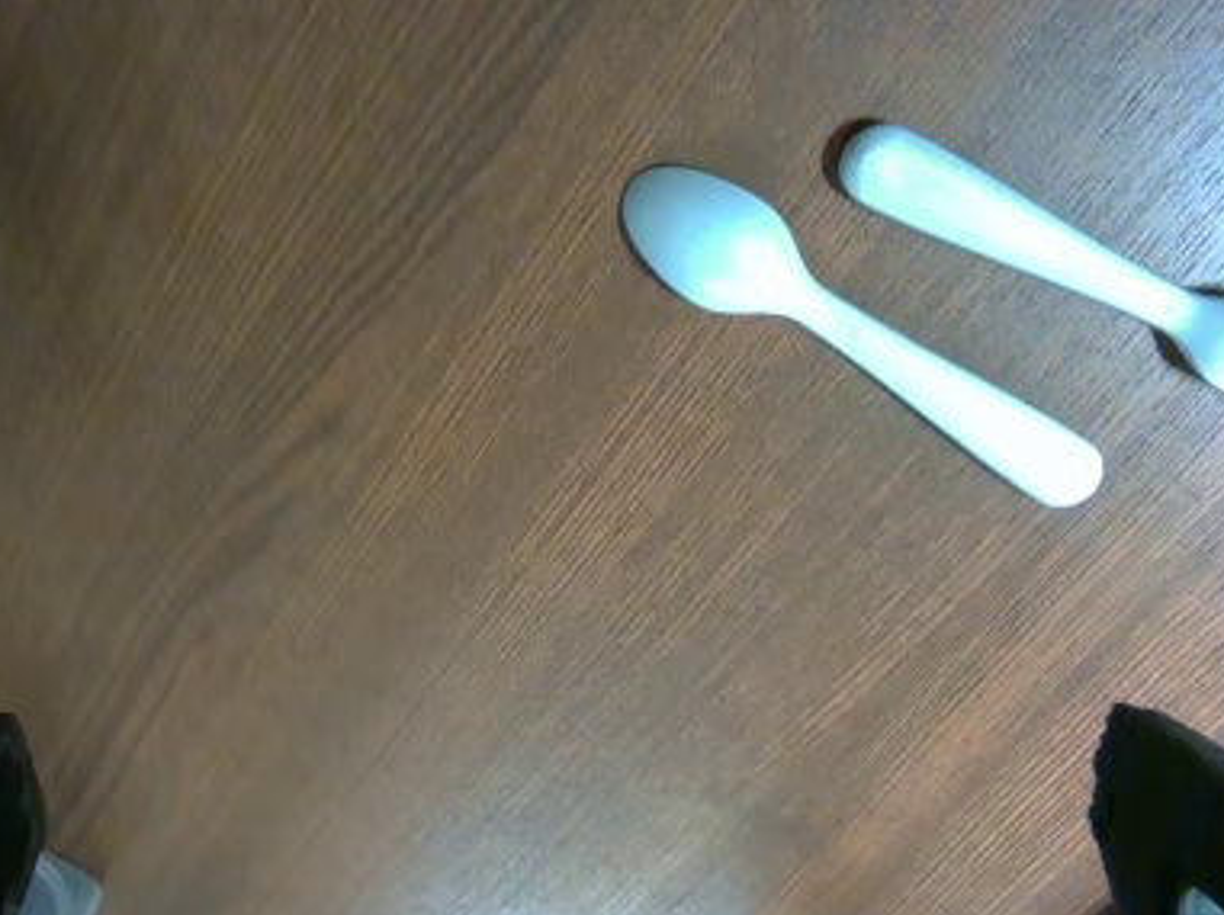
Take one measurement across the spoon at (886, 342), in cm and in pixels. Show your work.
Actual size: about 15.7 cm
Edge pixels: (627, 194), (1101, 465)
Size in pixels = sqrt((1101 - 627)^2 + (465 - 194)^2) = 546 px
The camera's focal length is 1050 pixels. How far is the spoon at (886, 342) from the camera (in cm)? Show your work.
Depth = focal length * actual size / size in pixels = 1050 * 15.7 / 546 = 30.2 cm
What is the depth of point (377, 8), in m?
0.28
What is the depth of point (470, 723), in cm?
35.8
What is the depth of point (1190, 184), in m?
0.28
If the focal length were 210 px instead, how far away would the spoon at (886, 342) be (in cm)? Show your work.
Depth = focal length * actual size / size in pixels = 210 * 15.7 / 546 = 6.0 cm
